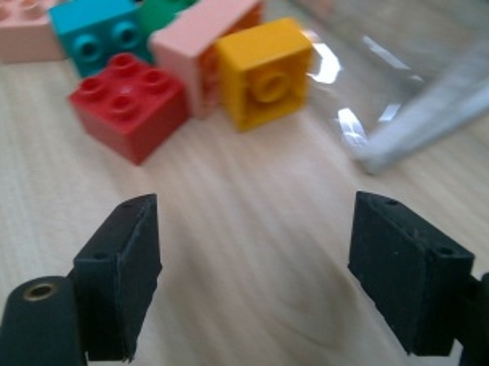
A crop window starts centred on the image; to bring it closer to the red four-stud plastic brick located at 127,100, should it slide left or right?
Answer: Left
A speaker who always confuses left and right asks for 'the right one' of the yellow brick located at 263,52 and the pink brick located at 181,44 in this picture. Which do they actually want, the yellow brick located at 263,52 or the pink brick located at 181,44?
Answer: The pink brick
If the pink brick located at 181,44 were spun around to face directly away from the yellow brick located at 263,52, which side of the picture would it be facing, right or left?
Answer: Left
